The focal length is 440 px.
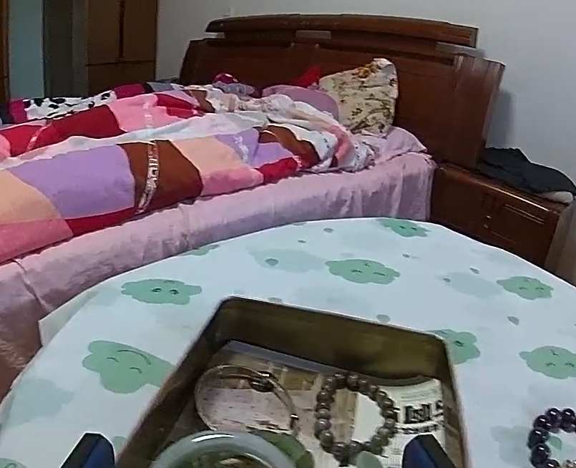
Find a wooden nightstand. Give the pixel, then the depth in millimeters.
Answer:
[502,206], 1500 millimeters

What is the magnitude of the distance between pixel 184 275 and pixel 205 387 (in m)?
0.148

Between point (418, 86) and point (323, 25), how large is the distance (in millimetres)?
693

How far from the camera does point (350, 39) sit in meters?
2.043

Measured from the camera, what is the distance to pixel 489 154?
1.724 m

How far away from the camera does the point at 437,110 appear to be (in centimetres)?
173.0

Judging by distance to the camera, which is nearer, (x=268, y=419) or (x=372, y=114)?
(x=268, y=419)

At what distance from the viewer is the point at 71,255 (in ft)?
2.449

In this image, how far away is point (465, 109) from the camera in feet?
5.445

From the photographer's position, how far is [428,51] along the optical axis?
178.4cm

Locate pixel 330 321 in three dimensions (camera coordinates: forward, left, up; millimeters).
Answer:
(274, -27, -55)

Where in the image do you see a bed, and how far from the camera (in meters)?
(109, 185), 0.857 meters

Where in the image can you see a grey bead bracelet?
(354, 415)

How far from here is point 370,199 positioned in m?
1.398

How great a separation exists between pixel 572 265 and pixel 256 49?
1.995 m

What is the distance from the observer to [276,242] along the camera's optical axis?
0.456m

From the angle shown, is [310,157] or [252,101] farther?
[252,101]

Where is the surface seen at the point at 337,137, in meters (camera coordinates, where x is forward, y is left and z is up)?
(1.410, -0.161, 0.319)

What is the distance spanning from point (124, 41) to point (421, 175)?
2667 millimetres

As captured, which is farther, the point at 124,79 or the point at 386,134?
the point at 124,79

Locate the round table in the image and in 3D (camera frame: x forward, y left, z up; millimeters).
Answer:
(393,273), at (423, -104, -36)
